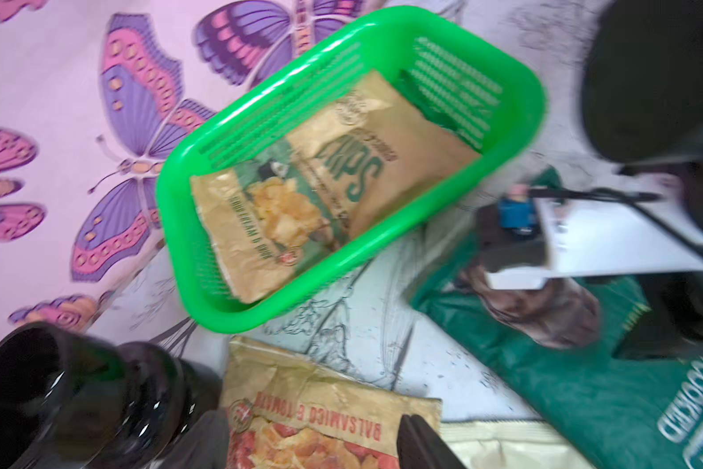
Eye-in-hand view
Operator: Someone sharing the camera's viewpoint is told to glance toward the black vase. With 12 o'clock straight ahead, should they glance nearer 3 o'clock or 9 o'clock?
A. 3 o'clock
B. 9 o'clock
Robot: B.
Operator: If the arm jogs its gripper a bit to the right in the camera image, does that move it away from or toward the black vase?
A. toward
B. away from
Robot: B.
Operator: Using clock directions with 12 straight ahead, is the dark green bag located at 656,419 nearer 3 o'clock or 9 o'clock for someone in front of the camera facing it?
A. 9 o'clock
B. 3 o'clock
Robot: A.
